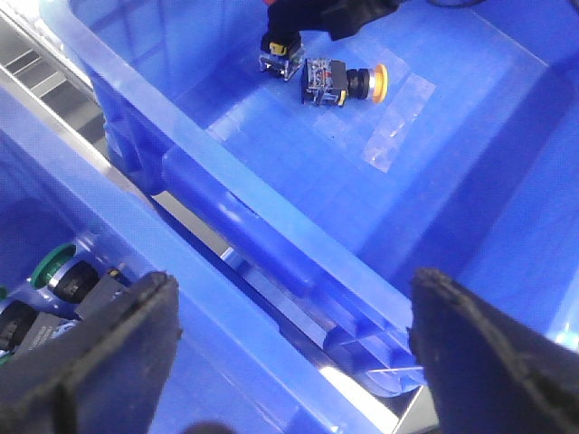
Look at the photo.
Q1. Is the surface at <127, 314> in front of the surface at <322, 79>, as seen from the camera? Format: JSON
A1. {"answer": true}

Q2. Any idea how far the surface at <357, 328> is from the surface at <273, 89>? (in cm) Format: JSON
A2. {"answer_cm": 26.0}

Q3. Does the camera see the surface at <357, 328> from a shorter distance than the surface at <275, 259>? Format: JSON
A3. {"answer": false}

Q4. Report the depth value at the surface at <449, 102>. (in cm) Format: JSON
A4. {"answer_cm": 48.1}

